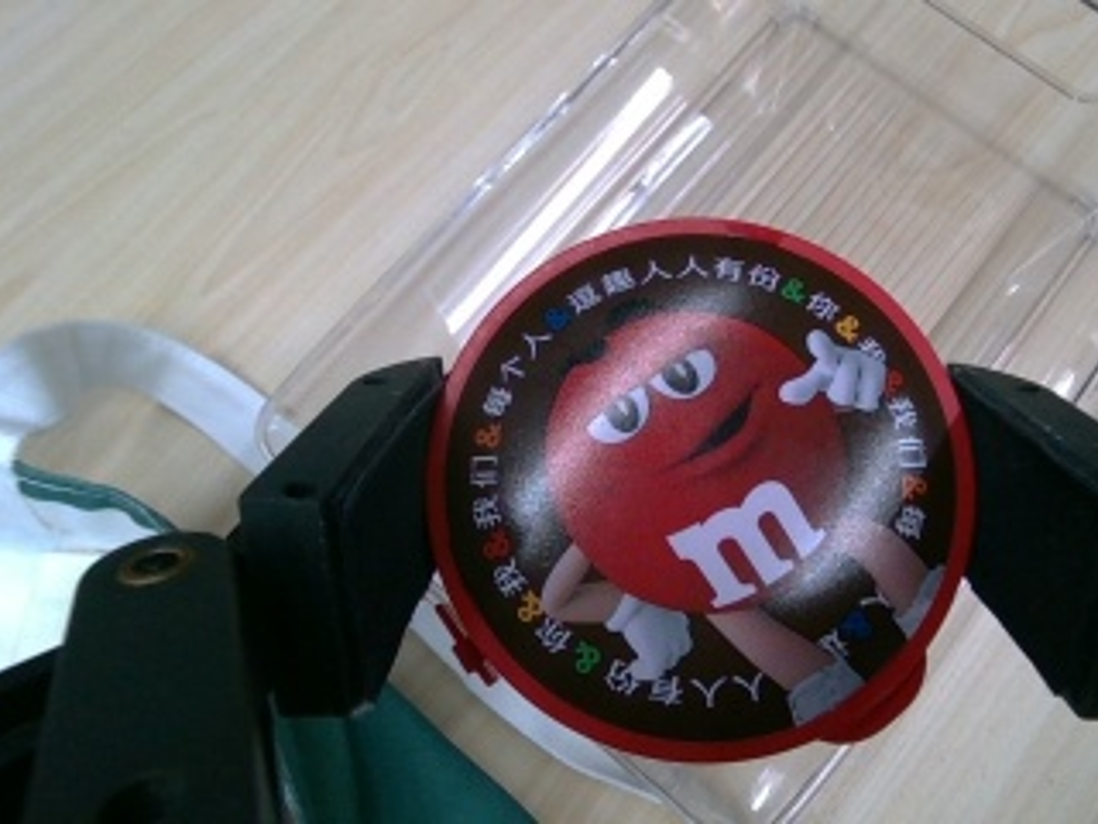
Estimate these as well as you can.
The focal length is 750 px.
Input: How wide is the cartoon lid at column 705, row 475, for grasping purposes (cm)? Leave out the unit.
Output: 5.9
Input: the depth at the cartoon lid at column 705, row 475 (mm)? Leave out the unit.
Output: 78
